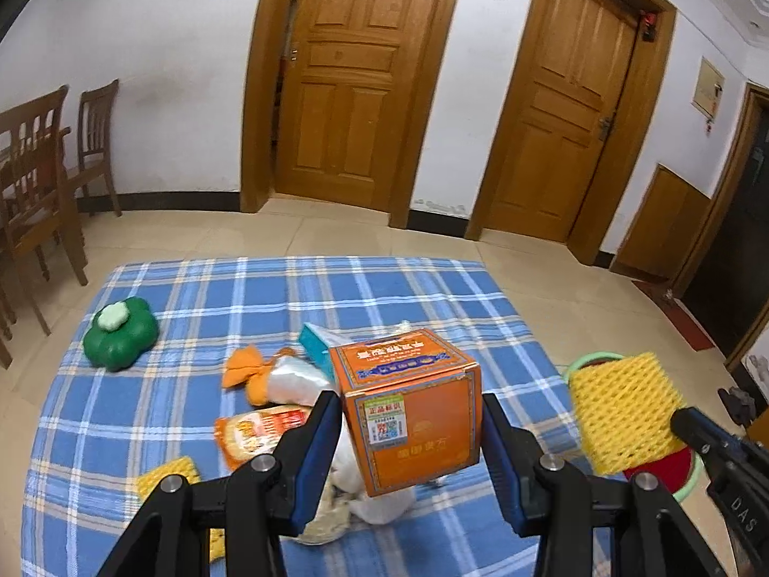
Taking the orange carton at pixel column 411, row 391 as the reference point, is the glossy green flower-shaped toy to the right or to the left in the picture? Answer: Left.
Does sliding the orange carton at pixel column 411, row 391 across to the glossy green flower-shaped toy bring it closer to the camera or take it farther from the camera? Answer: Farther.
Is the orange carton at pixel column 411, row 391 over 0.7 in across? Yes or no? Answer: Yes.
